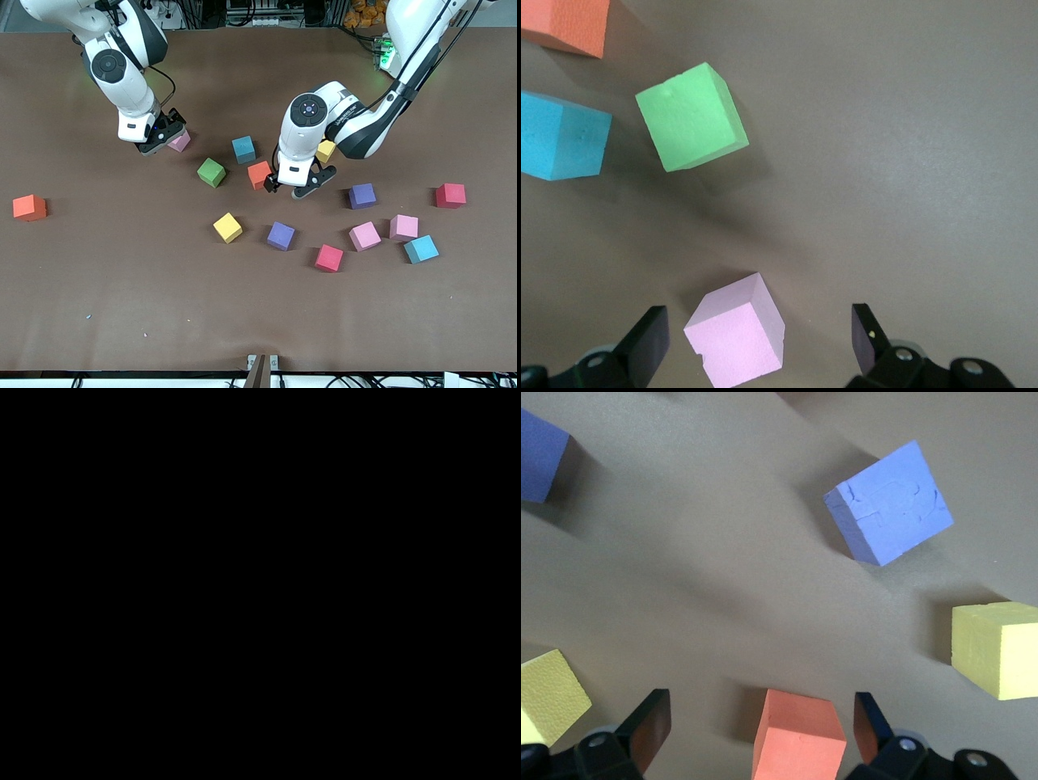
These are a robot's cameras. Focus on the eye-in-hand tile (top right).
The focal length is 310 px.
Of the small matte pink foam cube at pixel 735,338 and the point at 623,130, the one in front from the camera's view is the small matte pink foam cube at pixel 735,338.
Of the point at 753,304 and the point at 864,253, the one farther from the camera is the point at 864,253.
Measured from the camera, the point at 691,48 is 0.273 m away.
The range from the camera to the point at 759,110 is 0.277 m.
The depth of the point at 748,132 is 0.280 m.
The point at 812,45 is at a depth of 0.267 m.
